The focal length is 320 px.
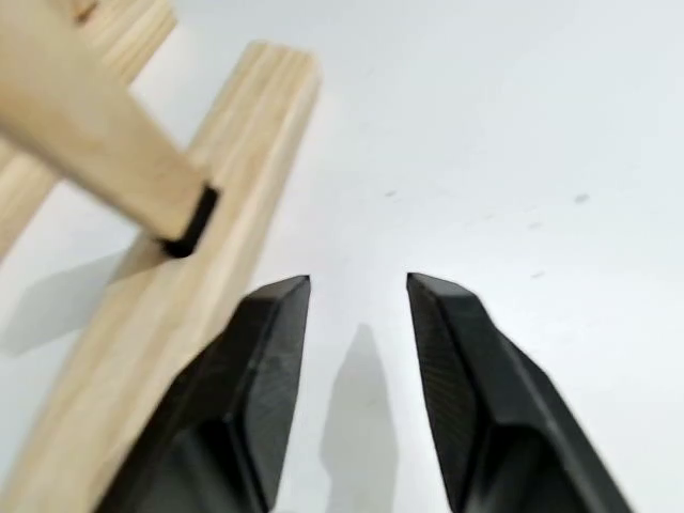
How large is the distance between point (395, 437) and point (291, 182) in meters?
0.114

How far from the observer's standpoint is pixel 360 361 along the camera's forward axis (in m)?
0.114

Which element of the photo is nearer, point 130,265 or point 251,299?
point 251,299

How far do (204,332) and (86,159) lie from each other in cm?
5.8

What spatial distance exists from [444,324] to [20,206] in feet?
0.577

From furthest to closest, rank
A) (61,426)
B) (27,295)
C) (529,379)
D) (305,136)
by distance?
(305,136), (27,295), (61,426), (529,379)

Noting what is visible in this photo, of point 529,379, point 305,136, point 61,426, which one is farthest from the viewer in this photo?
point 305,136

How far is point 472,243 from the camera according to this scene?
0.450ft

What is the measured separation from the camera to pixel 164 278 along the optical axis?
0.369 feet

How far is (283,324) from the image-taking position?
0.071 m

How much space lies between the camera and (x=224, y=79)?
7.31 inches

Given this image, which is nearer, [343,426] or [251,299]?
[251,299]

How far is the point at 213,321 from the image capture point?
4.38 inches

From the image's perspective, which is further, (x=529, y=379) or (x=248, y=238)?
(x=248, y=238)

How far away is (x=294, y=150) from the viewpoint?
156 millimetres

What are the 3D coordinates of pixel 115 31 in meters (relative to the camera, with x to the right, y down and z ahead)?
(-0.126, -0.132, 0.176)

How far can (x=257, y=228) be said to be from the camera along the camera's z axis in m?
0.130

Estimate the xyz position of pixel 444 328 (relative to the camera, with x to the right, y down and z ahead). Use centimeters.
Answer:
(2.0, 1.2, 6.7)

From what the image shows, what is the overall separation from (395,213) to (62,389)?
0.133 metres

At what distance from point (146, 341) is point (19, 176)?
0.100 meters

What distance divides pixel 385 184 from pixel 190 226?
0.086m

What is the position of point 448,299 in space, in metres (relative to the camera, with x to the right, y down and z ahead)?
(0.023, 0.006, 0.072)

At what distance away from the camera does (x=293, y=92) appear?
0.156 metres
